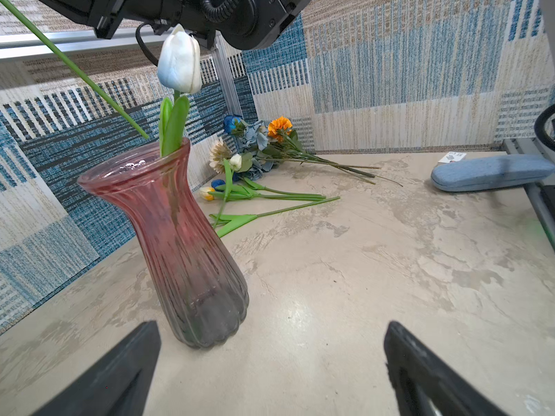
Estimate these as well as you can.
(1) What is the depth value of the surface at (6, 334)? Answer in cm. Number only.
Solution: 37.4
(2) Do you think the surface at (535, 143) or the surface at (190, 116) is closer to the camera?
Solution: surface at (535, 143)
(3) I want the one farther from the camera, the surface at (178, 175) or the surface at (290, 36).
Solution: surface at (290, 36)
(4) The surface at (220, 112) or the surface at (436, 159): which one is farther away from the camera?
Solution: surface at (220, 112)
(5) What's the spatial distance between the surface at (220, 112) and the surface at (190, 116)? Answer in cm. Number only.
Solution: 12.2
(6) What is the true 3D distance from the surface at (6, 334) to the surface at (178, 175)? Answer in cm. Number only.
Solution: 45.5
